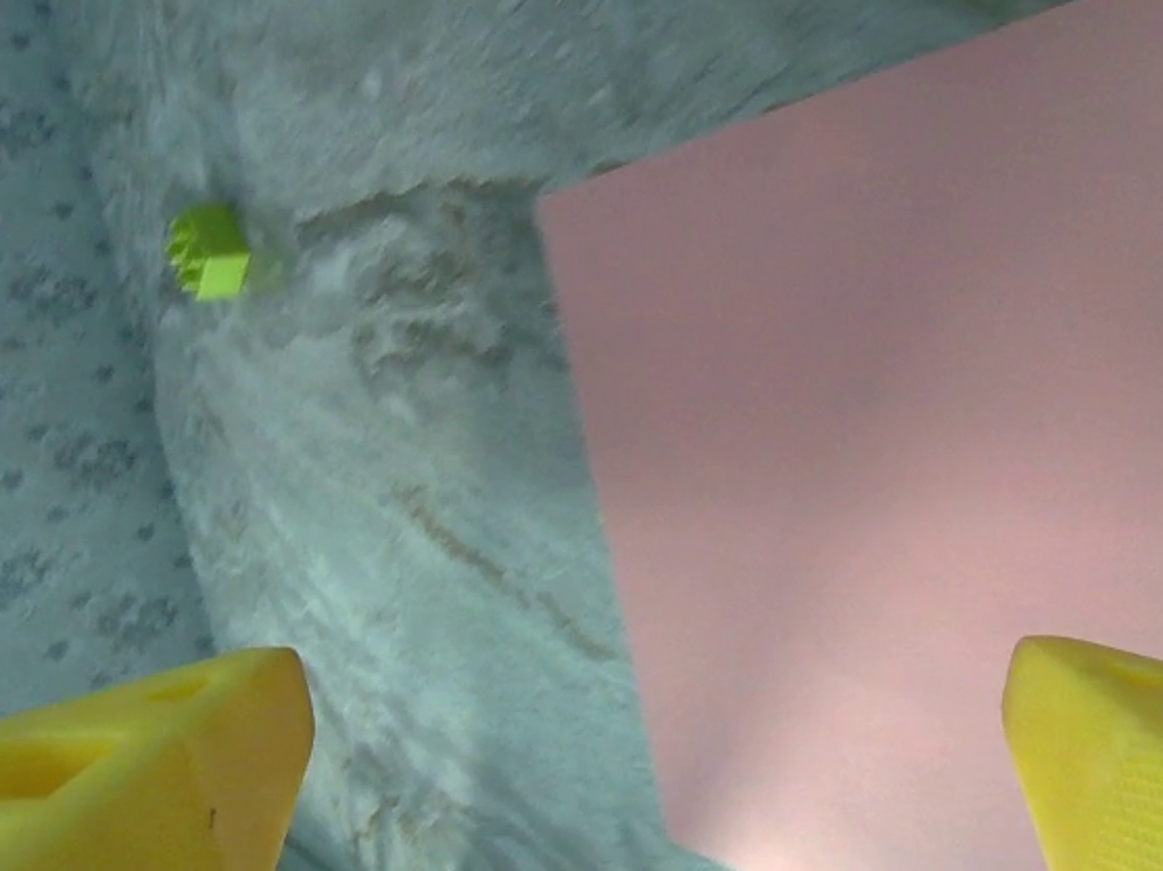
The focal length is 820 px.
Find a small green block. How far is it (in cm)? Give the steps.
Pixel: (211, 253)
Edge pixels: (194, 208), (224, 299)
Size in pixels = √((224 − 194)² + (299 − 208)²) = 96 px
Real size ≈ 4.4 cm
Distance = focal length × real size ÷ size in pixels = 820 × 4.4 ÷ 96 = 37.6 cm
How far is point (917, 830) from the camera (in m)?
0.185
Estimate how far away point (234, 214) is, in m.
0.383
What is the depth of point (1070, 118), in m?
0.135
